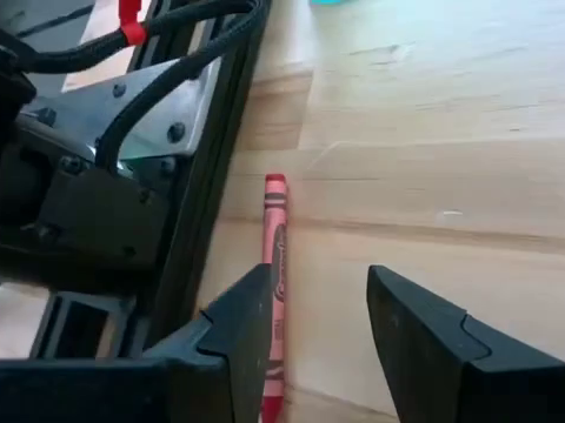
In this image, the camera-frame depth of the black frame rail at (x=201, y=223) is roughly 15.9 cm.
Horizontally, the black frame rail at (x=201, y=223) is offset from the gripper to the left.
